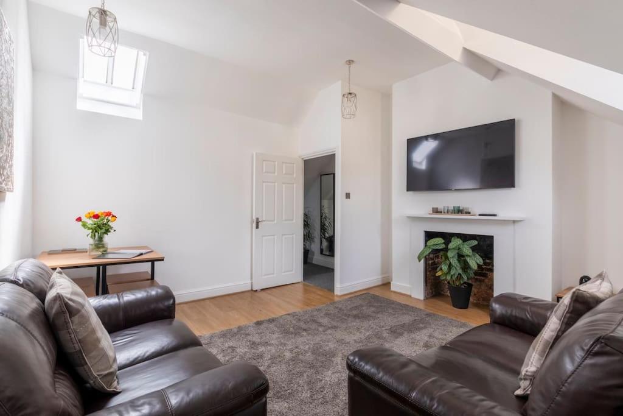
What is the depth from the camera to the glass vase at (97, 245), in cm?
286.9
